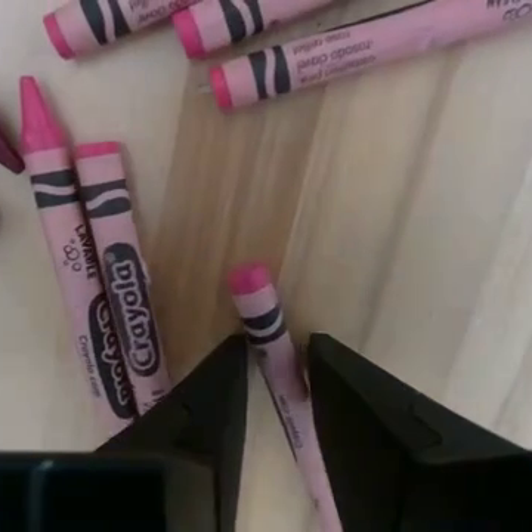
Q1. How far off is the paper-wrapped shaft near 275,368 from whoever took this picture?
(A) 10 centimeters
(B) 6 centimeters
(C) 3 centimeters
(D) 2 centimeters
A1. (A)

